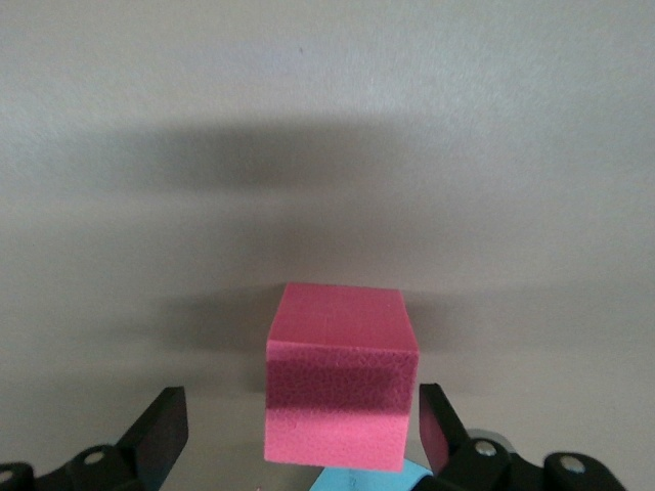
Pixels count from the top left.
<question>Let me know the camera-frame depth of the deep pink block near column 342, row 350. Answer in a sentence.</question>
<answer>The deep pink block near column 342, row 350 appears at a camera distance of 15.2 cm.</answer>
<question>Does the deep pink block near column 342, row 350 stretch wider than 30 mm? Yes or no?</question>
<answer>Yes</answer>
